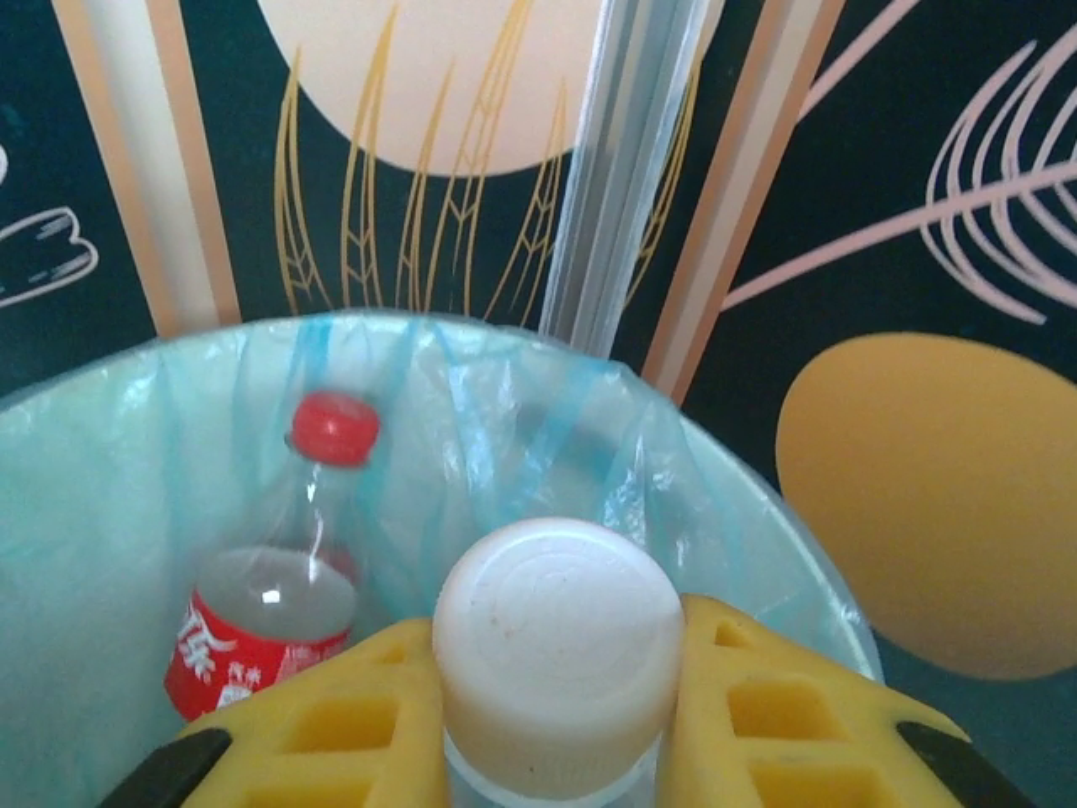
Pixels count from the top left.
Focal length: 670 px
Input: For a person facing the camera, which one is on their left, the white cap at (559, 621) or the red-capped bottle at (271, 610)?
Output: the white cap
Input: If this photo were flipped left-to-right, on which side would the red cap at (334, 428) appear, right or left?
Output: right
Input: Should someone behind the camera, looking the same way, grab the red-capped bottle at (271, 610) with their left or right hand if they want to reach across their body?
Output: right
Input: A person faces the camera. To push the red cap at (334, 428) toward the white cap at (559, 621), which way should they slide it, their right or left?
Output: left
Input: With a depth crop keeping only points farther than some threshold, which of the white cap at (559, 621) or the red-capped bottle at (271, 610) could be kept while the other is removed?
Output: the red-capped bottle
